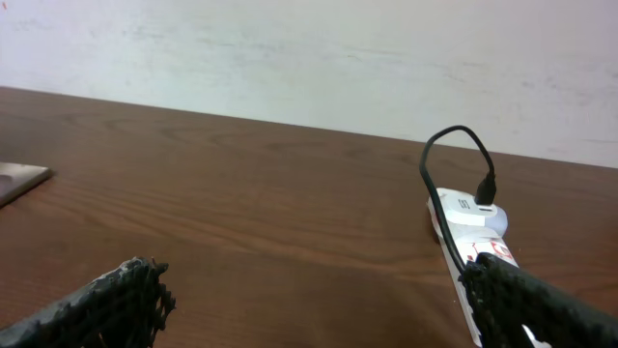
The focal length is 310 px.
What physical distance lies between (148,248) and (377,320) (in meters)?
0.234

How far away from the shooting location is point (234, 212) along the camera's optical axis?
0.378 meters

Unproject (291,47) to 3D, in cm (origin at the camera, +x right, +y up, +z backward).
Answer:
(-2.6, 21.9, -55.0)

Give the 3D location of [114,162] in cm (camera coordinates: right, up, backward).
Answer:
(-28.3, 1.4, -46.0)

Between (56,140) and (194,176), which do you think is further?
(56,140)

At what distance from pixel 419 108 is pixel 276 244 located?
387mm

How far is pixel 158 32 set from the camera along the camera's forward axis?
0.569 meters

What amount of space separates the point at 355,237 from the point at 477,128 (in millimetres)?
375

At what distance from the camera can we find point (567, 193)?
45.0cm

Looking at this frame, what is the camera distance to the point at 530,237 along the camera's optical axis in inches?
14.38

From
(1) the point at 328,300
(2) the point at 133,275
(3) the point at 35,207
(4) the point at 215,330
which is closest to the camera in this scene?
(2) the point at 133,275

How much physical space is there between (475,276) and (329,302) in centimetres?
20.7

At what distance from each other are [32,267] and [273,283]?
22.9 centimetres

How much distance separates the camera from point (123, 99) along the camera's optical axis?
648 millimetres

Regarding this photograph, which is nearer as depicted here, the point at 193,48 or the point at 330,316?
the point at 330,316

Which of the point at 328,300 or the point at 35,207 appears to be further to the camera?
the point at 35,207

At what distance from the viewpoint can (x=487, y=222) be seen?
307 millimetres

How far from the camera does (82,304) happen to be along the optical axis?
0.219 ft

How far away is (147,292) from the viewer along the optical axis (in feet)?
0.275

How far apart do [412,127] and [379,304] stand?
0.397 m

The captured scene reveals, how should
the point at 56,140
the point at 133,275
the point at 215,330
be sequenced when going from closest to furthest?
the point at 133,275, the point at 215,330, the point at 56,140

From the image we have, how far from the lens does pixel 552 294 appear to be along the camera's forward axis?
2.67 inches

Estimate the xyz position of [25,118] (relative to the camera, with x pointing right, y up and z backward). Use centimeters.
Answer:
(-52.2, 10.1, -57.7)
